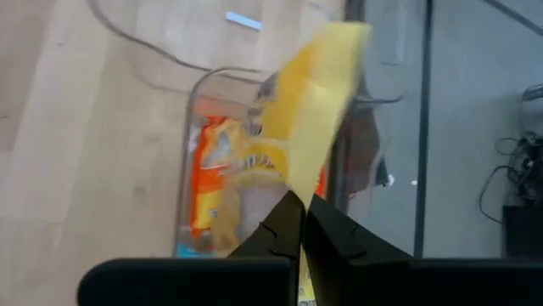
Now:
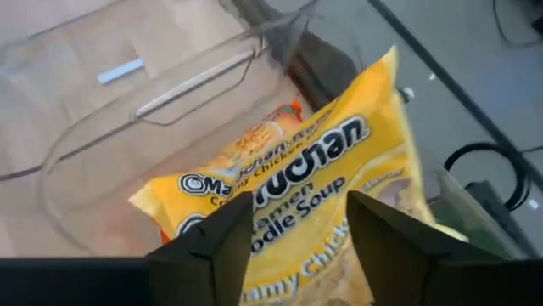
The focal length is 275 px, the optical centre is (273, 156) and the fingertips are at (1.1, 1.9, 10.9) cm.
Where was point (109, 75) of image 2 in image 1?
[234, 16]
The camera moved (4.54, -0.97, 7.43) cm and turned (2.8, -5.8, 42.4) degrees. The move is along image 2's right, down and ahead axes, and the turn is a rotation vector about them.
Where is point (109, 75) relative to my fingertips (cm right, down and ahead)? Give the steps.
In image 1: (234, 16)
Lens distortion: small
Corrected for the turn = (234, 16) rotated by (-2.8, 5.8, -42.4) degrees = (185, 85)
Shift in x = 185 - 109 = 76 px
Pixels from centre = 185 - 273 = -88 px
Depth = (focal length * move right - pixels from centre * move ahead) / shift = (275 * 4.54 - (-88) * 7.43) / 76 = (1248.5 - (-653.84)) / 76 = 1902.34 / 76 = 25.0 cm
Right of the camera ~ -15.2 cm
Down from the camera ~ -7.5 cm
From the fingertips = (right, down, depth) - fingertips = (-15.2, -7.5, 25.0) - (1.1, 1.9, 10.9) = (-16.3, -9.4, 14.1) cm
Would the fingertips close on that exact spot? no
